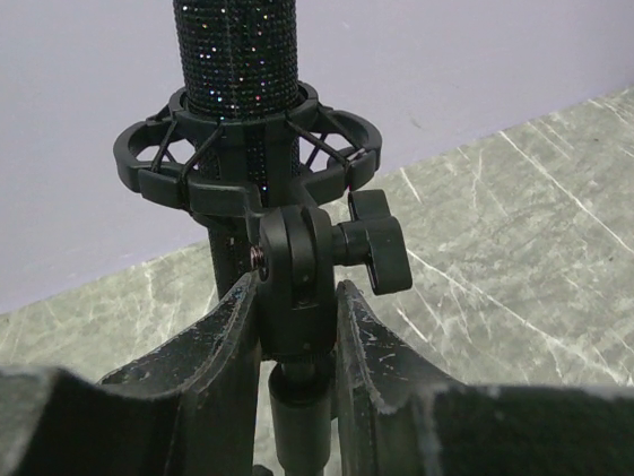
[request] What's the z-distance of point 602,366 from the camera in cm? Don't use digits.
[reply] Thirty-four centimetres
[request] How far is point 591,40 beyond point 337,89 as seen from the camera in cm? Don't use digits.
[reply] Thirteen centimetres
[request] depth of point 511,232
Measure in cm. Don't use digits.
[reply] Forty-five centimetres
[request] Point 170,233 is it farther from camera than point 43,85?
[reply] Yes
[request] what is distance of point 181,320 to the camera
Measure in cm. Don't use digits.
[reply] Thirty-nine centimetres
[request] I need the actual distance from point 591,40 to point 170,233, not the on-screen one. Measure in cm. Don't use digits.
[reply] Fifty-five centimetres
